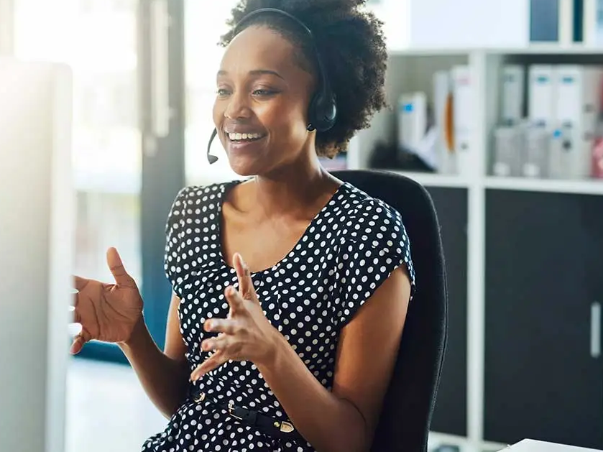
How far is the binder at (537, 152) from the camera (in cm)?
315.2
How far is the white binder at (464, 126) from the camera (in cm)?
322.1
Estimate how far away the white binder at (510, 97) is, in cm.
323.0
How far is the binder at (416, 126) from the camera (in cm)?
333.0
